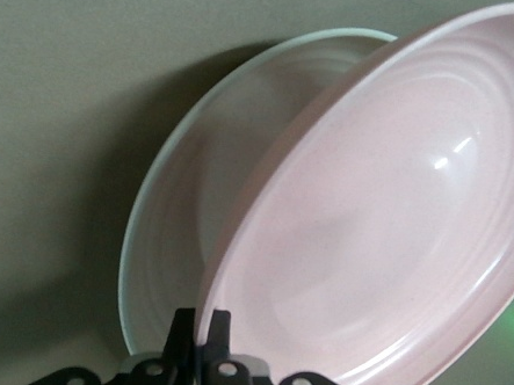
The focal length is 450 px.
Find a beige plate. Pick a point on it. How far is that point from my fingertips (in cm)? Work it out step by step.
Where the fingertips would meet: pixel (201, 352), depth ≈ 16.4 cm
Beige plate: pixel (165, 238), depth ≈ 19.0 cm
Forward = object depth - fingertip depth = 19.0 - 16.4 = 2.6 cm
Right of the fingertips ≈ -1.7 cm
Down from the fingertips ≈ -3.9 cm
Straight-line distance = sqrt(forward^2 + right^2 + down^2) = sqrt(2.6^2 + (-1.7)^2 + (-3.9)^2) = 5.0 cm
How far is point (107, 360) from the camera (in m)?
0.20
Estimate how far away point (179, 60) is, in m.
0.17
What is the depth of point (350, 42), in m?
0.20
